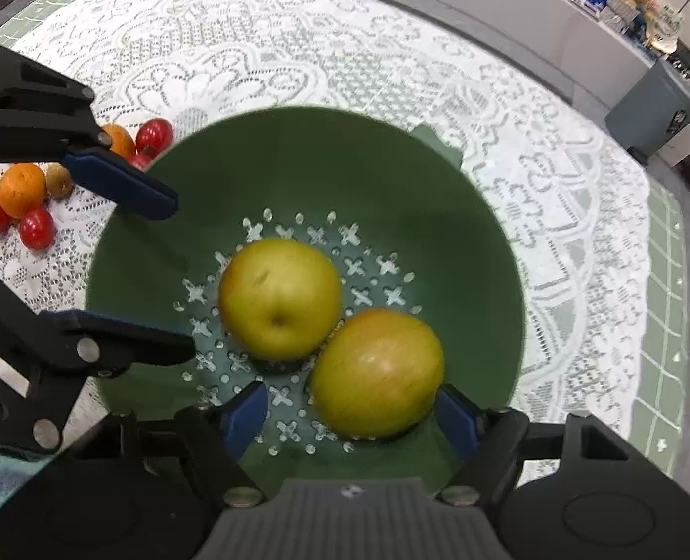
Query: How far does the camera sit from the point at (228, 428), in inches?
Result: 3.7 inches
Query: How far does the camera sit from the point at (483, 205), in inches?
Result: 6.9 inches
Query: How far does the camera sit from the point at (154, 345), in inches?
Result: 4.2 inches
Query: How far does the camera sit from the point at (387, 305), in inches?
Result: 9.3 inches
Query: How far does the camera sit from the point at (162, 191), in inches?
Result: 5.8 inches
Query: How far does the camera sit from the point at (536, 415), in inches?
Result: 8.8 inches
